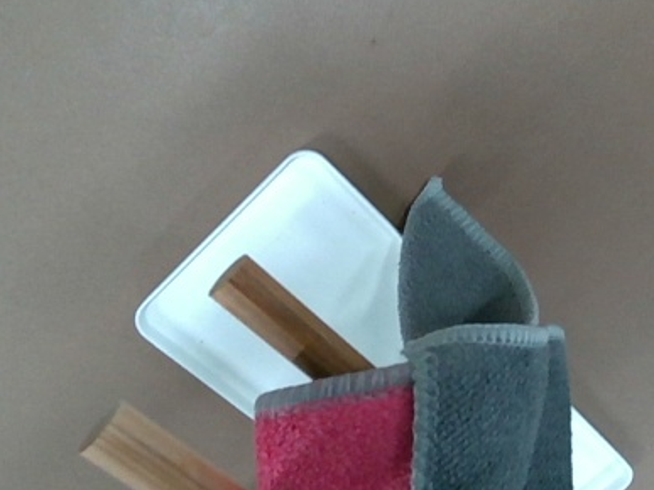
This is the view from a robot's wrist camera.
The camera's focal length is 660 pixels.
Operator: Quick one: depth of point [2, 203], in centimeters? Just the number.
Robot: 27.4
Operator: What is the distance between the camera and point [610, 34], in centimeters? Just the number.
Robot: 25.9
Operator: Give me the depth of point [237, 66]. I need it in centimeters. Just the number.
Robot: 26.0
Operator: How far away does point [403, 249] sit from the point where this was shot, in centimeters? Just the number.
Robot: 26.0
